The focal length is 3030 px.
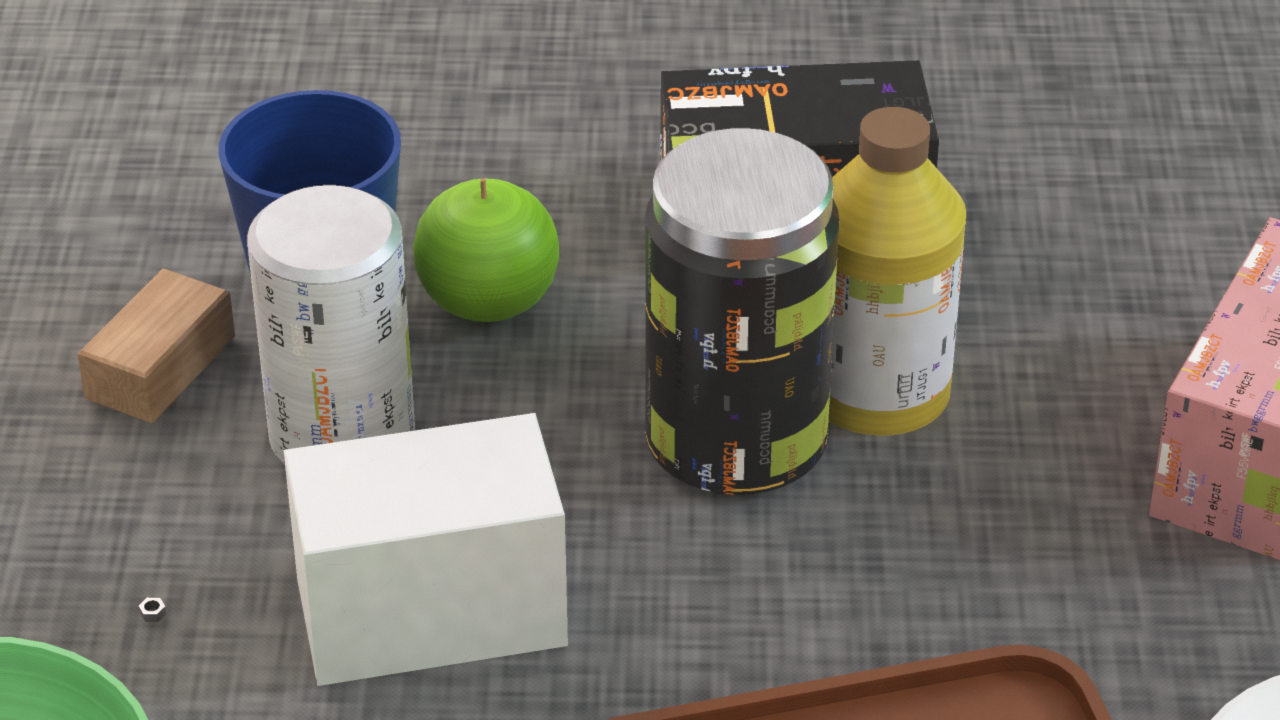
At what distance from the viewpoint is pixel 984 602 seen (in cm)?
129.6

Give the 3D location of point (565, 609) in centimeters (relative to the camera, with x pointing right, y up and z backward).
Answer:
(-3.1, -10.4, -126.1)

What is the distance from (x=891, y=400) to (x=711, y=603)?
136 mm

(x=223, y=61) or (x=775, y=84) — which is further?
(x=223, y=61)

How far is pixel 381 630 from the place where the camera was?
1246mm

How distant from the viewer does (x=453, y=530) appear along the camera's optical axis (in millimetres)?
1219

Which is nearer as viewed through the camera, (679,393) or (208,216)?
(679,393)

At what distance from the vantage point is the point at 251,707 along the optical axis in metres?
1.251

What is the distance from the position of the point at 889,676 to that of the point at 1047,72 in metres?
0.456

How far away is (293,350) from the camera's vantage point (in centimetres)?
130.2

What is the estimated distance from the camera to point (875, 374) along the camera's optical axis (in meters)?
1.352

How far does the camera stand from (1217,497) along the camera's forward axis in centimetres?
131.0

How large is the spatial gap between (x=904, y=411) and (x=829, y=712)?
7.02 inches

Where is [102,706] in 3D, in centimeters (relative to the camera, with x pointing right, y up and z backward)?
(-21.4, -13.8, -120.6)

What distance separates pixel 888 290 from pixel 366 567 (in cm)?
26.5

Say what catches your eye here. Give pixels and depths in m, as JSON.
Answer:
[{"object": "nut", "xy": [152, 605], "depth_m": 1.293}, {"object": "jar", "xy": [739, 310], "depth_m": 1.269}]

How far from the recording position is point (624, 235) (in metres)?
1.486

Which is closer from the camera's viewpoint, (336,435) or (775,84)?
(336,435)
